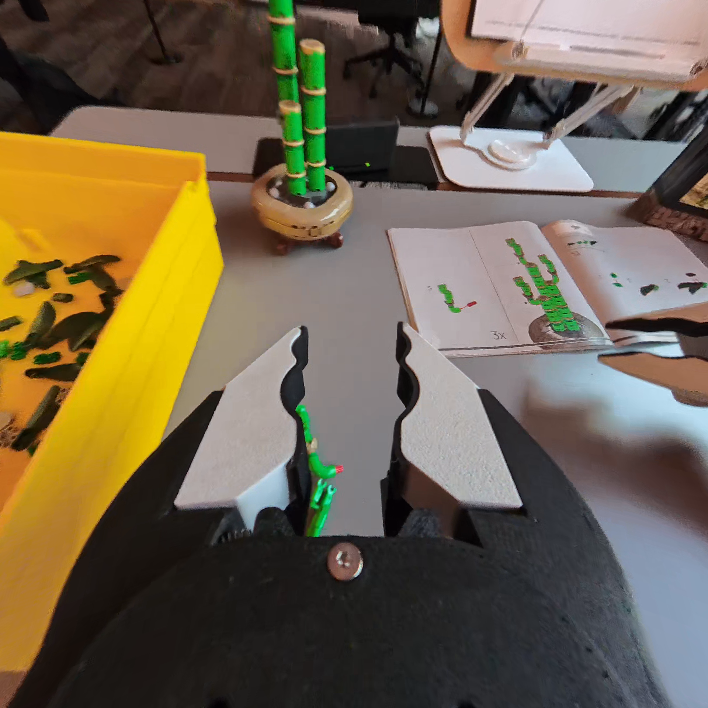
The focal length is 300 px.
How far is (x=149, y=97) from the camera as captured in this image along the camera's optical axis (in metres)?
1.939

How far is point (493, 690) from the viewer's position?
0.038 m

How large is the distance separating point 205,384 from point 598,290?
1.327 ft

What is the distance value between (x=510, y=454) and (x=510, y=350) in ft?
0.771

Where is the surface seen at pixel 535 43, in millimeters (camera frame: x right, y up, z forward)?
(174, 298, 286)

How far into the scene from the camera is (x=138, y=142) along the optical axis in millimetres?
407

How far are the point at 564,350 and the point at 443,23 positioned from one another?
13.19 inches

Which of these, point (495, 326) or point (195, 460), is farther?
point (495, 326)

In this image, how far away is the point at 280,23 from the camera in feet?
0.670

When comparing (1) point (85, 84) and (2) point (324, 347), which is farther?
(1) point (85, 84)

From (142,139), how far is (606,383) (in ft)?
2.067

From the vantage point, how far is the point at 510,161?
1.443ft

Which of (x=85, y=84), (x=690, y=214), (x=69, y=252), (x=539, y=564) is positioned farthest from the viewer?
(x=85, y=84)

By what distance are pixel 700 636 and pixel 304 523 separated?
0.252 meters

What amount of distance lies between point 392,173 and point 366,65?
2.926 m

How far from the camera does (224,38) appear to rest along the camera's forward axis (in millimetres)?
2565

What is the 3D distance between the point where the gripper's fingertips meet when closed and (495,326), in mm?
198

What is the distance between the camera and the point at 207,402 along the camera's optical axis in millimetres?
89

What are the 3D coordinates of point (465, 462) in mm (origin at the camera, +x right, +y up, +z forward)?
(27, -26, 70)

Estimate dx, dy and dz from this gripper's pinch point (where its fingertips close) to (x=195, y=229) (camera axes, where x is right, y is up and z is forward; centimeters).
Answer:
(-12.0, 8.1, 7.5)

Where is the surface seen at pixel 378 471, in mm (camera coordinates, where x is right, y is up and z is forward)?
(18, -85, 216)

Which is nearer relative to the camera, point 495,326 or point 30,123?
point 495,326

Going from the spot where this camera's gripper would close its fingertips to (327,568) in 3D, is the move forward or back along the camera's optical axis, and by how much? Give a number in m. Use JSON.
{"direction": "back", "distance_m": 0.103}

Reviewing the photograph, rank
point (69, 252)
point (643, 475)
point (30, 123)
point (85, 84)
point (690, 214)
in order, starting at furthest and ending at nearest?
1. point (85, 84)
2. point (30, 123)
3. point (690, 214)
4. point (69, 252)
5. point (643, 475)

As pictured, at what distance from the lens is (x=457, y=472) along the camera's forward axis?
0.224ft

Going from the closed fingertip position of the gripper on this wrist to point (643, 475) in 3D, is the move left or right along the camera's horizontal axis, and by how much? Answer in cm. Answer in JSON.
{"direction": "right", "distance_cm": 22.4}

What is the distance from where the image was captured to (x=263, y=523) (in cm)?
5.9
